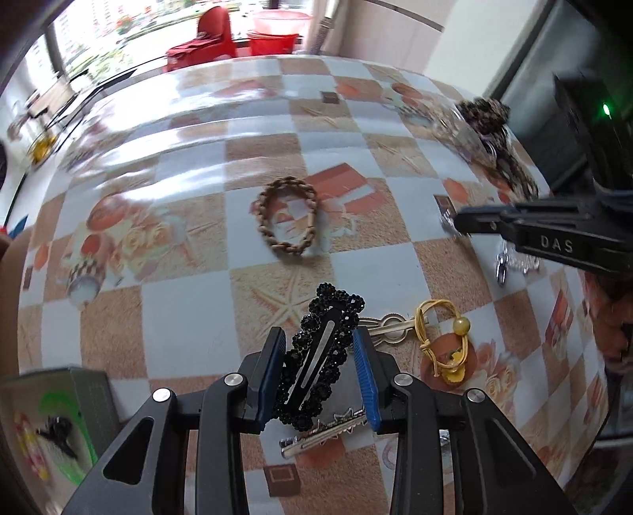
> Tell me the distance between the camera and the spot at pixel (x=295, y=477). Answer in cm.
The spot at pixel (x=295, y=477) sits about 10.6 cm away.
> Tell me the distance between the camera and the spot at pixel (x=346, y=227). Answer in cm.
The spot at pixel (x=346, y=227) sits about 17.1 cm away.
> Tell me the distance between the camera and the spot at pixel (x=472, y=184). Answer in cm.
The spot at pixel (x=472, y=184) sits about 21.8 cm away.
